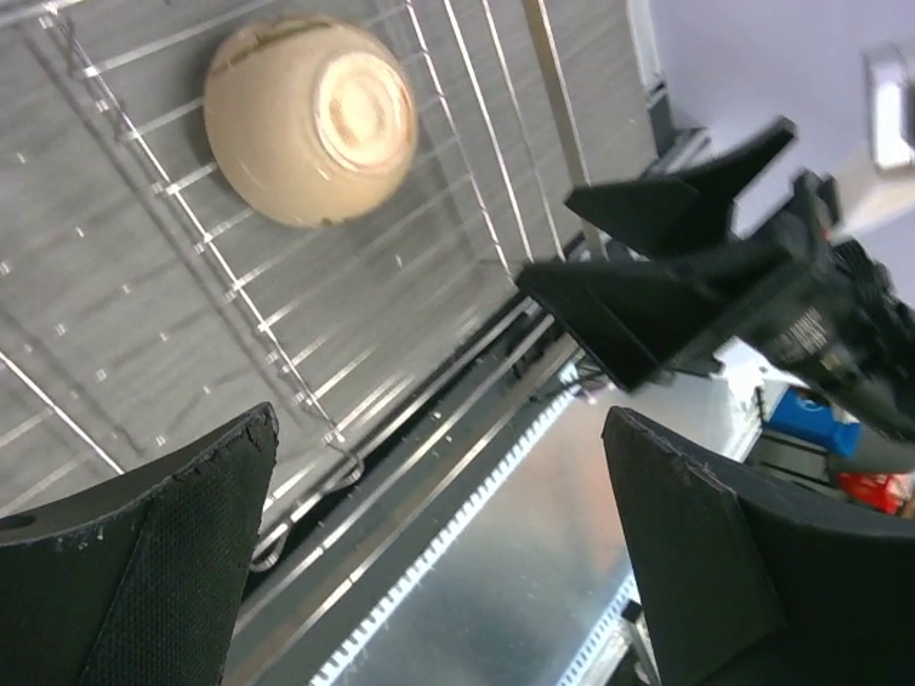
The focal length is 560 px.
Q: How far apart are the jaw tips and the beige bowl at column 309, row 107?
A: I estimate 18.6 centimetres.
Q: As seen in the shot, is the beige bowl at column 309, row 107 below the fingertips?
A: No.
